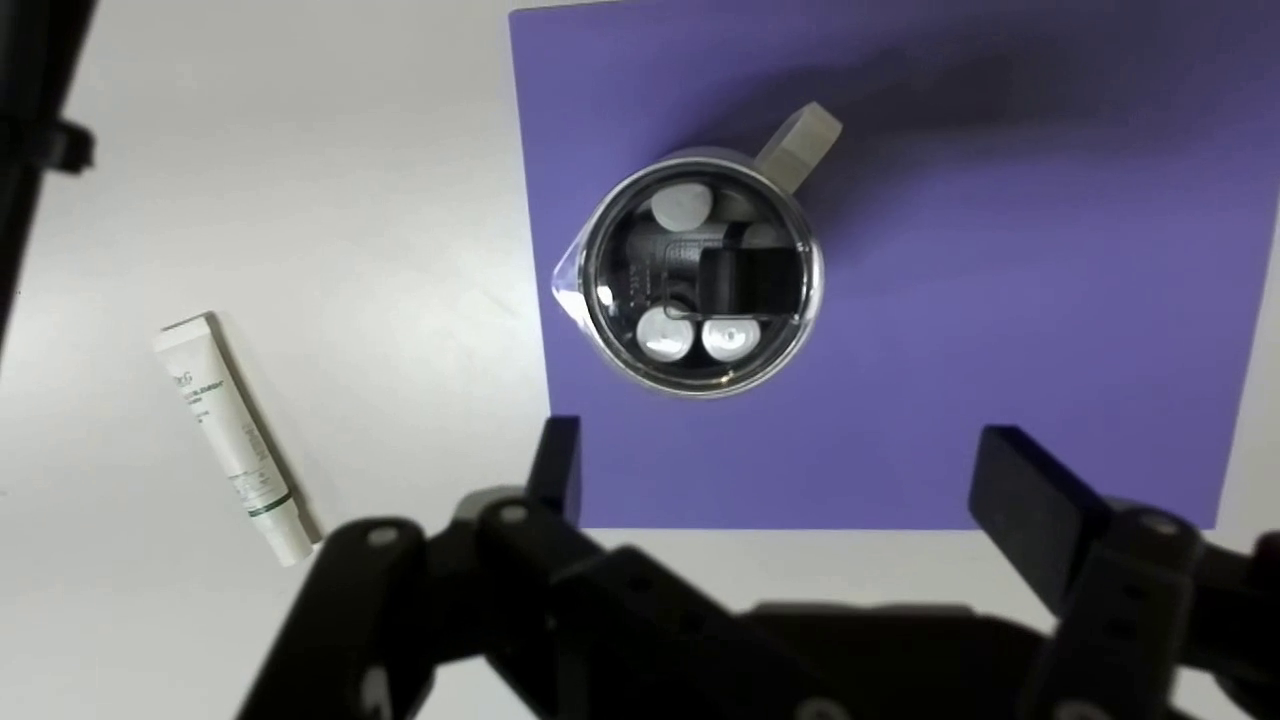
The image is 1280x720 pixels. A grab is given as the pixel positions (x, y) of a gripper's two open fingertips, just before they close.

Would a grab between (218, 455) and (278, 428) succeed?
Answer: Yes

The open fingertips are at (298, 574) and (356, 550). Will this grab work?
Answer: No

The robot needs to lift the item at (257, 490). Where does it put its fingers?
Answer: [[202, 469], [297, 418]]

